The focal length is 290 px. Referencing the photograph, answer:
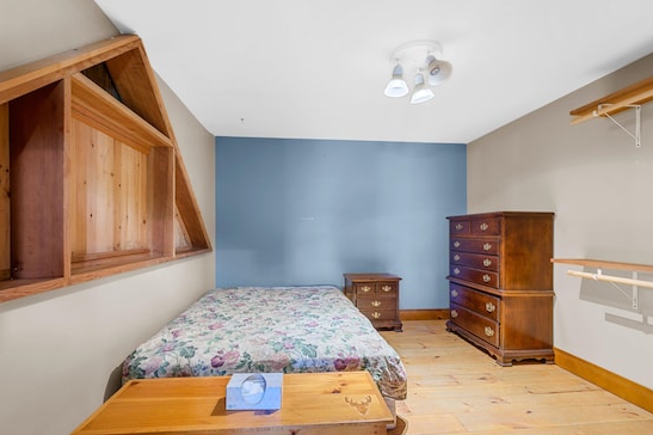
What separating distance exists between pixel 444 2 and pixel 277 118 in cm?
182

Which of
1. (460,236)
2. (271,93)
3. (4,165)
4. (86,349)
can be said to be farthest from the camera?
(460,236)

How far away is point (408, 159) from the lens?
3721mm

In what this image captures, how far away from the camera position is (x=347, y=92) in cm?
235

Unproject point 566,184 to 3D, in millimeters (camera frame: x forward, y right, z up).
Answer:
(2435, 1983, 266)

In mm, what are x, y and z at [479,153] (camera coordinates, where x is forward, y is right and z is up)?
(3588, 1862, 773)

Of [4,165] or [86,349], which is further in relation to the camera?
[86,349]

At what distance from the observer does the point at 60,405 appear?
1.12 metres

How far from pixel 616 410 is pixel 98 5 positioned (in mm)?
3708

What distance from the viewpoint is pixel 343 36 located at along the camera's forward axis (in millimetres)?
1659

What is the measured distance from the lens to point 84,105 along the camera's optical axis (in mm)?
1379

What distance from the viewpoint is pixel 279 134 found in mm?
3411

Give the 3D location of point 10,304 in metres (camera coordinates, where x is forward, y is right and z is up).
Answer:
(0.93, -1.06, -0.29)

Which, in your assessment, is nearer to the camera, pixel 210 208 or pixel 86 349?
pixel 86 349

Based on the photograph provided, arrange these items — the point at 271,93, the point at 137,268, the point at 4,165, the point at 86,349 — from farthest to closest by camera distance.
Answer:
the point at 271,93 → the point at 137,268 → the point at 86,349 → the point at 4,165

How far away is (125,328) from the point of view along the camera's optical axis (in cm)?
155

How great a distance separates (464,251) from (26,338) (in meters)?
3.28

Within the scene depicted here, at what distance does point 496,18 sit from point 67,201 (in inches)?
84.2

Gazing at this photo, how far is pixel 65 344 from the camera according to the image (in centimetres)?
114

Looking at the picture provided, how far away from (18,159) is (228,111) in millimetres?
1843

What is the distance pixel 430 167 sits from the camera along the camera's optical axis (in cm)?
376

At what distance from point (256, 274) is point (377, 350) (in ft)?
7.22

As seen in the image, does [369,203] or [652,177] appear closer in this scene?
[652,177]
